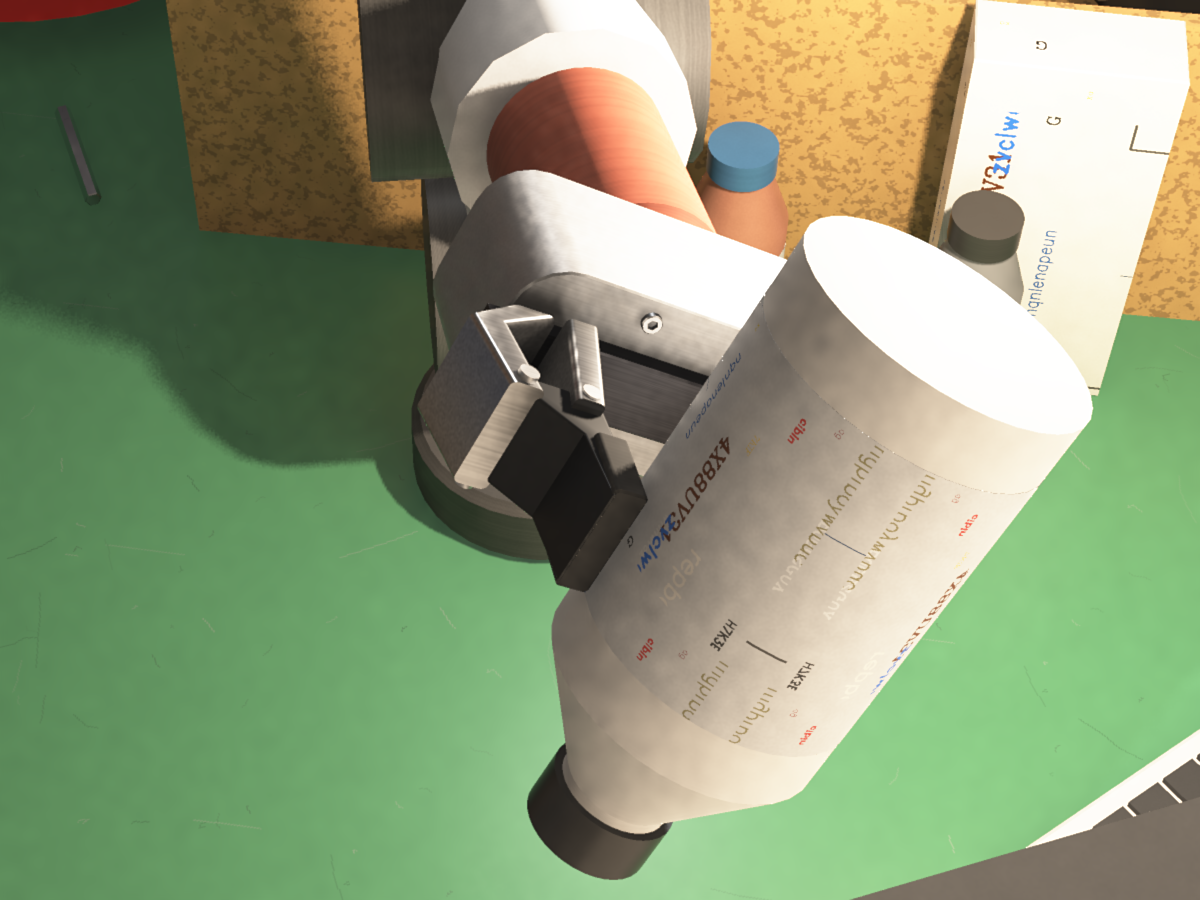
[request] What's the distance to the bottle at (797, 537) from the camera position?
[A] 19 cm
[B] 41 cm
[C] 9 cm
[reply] B
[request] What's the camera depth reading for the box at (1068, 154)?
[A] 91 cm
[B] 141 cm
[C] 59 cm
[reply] A
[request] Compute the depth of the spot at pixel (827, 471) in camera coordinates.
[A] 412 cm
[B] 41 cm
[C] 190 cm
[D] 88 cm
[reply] B
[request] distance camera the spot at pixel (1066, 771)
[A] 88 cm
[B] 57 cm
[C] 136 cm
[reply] A
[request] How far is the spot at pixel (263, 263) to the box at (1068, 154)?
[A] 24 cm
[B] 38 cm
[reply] B
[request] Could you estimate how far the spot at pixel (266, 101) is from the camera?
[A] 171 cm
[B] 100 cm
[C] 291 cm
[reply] B
